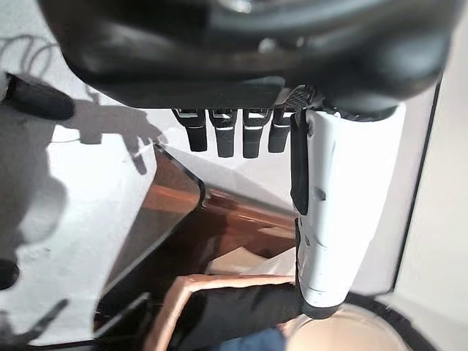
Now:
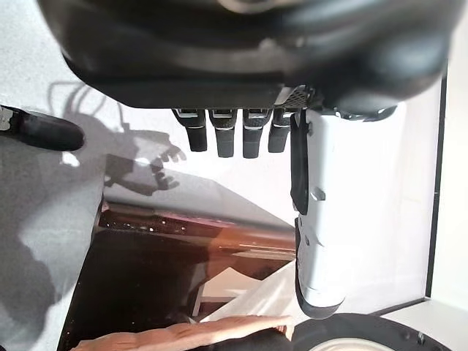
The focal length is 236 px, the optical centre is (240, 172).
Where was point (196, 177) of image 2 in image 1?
[223, 166]
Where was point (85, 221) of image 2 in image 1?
[131, 197]
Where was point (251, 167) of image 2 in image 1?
[269, 161]
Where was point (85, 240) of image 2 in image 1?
[130, 213]
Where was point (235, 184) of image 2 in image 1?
[254, 176]
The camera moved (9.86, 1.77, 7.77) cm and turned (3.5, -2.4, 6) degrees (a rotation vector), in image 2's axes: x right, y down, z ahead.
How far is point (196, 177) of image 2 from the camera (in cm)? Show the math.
Same point in image 1: (223, 166)
Lens distortion: small
Corrected for the turn = (223, 166) rotated by (-3.5, 2.4, -6) degrees = (233, 182)
Parallax in x = 233 − 196 = 37 px
Pixels from centre = 233 − 240 = -7 px
Depth = (focal length × move right − pixels from centre × move ahead) / parallax = (236 × 9.86 − (-7) × 7.77) / 37 = (2326.96 − (-54.39)) / 37 = 2381.35 / 37 = 64.4 cm
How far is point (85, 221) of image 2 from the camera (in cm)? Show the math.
Same point in image 1: (131, 197)
Lens distortion: small
Corrected for the turn = (131, 197) rotated by (-3.5, 2.4, -6) degrees = (146, 222)
Parallax in x = 146 − 85 = 61 px
Pixels from centre = 146 − 240 = -94 px
Depth = (focal length × move right − pixels from centre × move ahead) / parallax = (236 × 9.86 − (-94) × 7.77) / 61 = (2326.96 − (-730.38)) / 61 = 3057.34 / 61 = 50.1 cm
